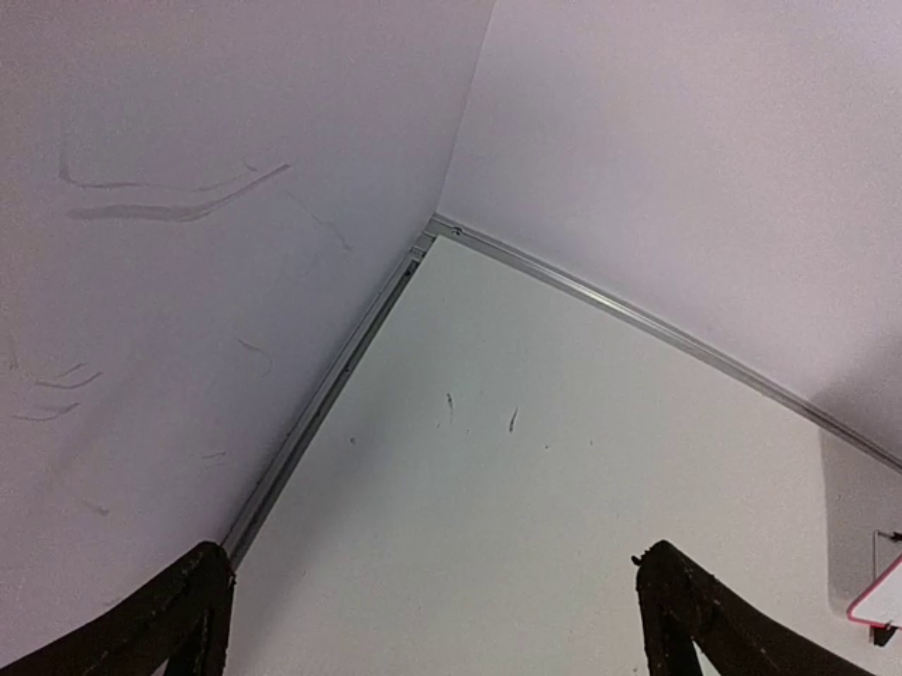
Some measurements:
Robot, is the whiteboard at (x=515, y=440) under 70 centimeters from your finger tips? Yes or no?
Yes
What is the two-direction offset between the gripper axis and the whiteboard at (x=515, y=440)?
Right: 6.9 centimeters, down: 19.0 centimeters
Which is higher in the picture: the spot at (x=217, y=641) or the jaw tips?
The jaw tips
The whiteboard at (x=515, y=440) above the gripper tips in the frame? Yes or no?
Yes
